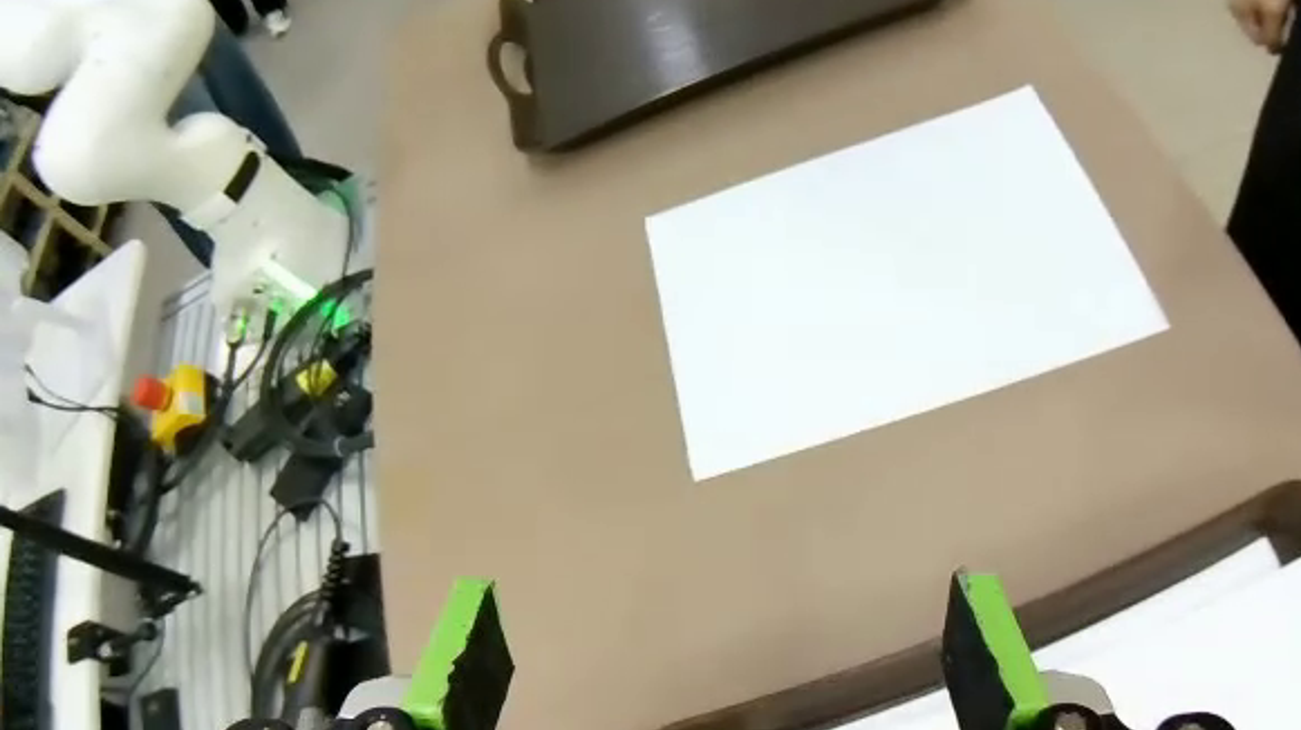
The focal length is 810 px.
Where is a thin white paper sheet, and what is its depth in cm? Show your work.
Pixel: (928, 267)
Edge pixels: (671, 353), (1103, 207)
Apparent size = √((1103 - 671)² + (353 - 207)²) = 456 px
True size ≈ 29.7 cm
Distance from the camera = focal length · true size / apparent size = 810 · 29.7 / 456 = 52.8 cm
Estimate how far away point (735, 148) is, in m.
0.591
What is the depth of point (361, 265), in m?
0.859
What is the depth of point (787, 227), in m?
0.542
